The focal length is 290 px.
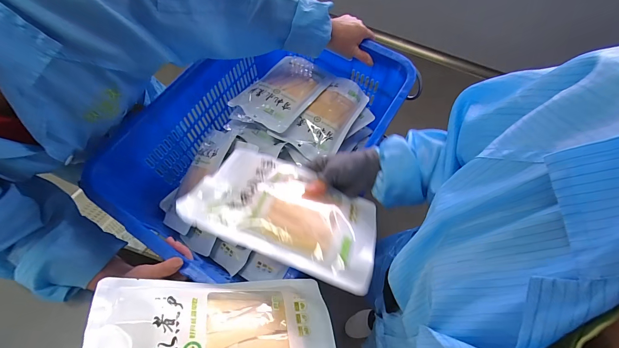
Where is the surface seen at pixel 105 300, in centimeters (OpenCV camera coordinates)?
(-20.7, 12.9, 29.9)

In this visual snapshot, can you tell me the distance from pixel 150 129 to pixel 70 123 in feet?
0.483

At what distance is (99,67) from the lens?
0.444 meters

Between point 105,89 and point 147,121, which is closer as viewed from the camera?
point 105,89

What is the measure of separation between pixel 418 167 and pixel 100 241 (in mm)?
538

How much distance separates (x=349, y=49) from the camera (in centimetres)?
67.2

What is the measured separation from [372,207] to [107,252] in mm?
453

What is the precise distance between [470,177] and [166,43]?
519mm

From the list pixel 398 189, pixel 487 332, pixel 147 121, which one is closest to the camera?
pixel 487 332

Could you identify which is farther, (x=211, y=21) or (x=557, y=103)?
(x=211, y=21)

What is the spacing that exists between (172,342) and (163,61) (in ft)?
1.441

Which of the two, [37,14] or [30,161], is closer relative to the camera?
[37,14]

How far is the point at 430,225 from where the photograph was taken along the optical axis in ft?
0.961

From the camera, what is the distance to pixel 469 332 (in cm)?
22.1

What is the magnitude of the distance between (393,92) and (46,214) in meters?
0.762

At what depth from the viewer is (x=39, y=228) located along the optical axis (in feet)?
1.658

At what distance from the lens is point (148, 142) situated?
614mm

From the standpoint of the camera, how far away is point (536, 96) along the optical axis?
25.0 centimetres

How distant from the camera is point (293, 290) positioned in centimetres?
38.2

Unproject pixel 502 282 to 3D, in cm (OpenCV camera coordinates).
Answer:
(14.1, 7.9, 21.5)

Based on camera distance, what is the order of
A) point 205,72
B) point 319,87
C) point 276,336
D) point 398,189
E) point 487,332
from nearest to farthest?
point 487,332 < point 276,336 < point 398,189 < point 205,72 < point 319,87

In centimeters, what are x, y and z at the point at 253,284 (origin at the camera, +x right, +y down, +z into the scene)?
(-7.1, 14.0, 37.3)

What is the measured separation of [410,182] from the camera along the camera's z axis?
1.342 feet
